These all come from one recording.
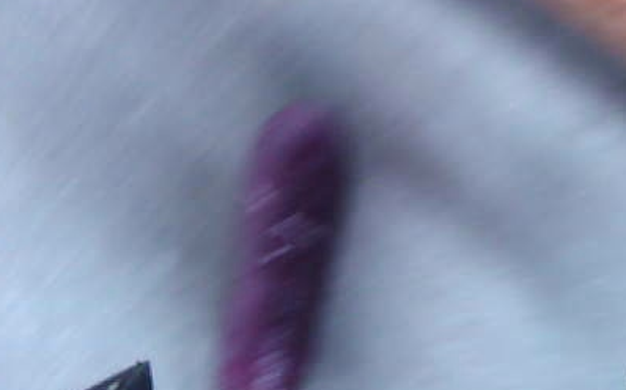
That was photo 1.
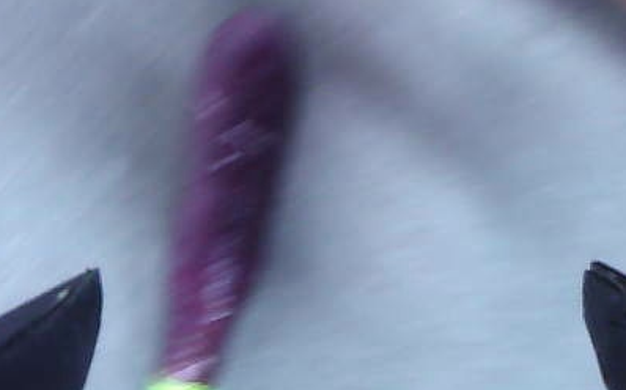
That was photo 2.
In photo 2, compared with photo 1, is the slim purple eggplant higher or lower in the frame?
Higher.
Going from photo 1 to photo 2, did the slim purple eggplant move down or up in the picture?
Up.
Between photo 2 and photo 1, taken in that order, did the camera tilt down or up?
Up.
